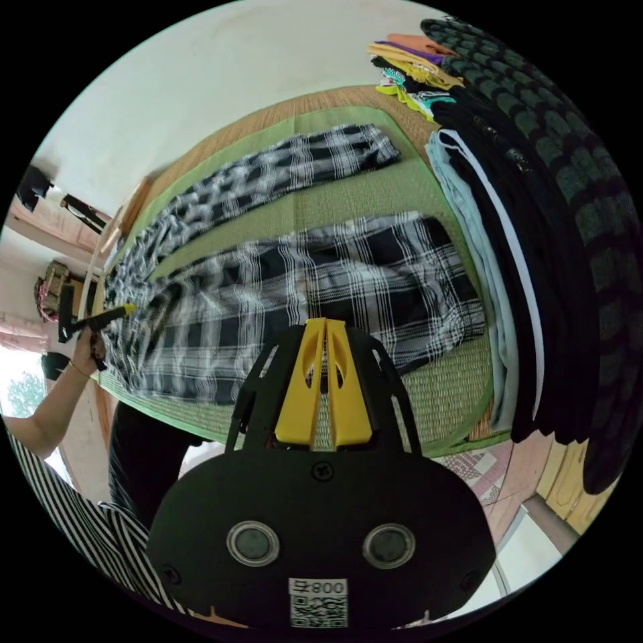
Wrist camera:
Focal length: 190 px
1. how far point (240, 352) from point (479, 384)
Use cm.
Roughly 27.6 cm
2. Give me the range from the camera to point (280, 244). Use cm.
Roughly 22.7 cm
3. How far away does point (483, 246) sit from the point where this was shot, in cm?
Roughly 15.0 cm
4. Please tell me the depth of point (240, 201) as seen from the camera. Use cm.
Roughly 27.6 cm
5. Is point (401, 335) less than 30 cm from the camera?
Yes
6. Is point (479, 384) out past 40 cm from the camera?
No
